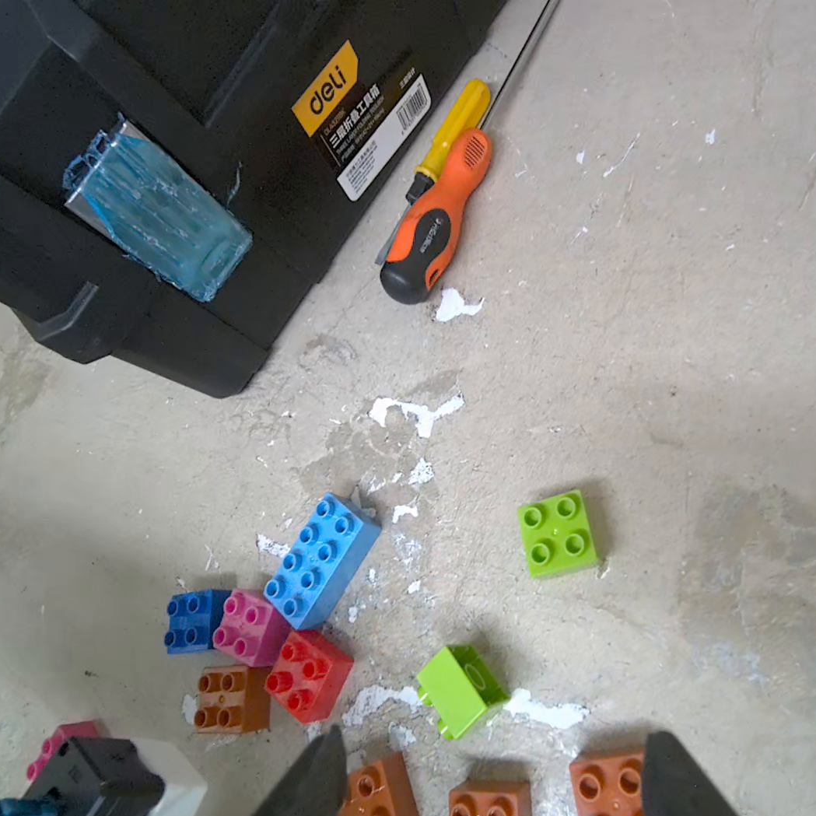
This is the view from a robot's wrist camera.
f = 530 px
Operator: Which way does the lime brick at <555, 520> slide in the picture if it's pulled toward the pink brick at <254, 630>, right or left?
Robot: Left.
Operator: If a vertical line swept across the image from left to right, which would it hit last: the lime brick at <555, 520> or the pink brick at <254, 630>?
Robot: The lime brick.
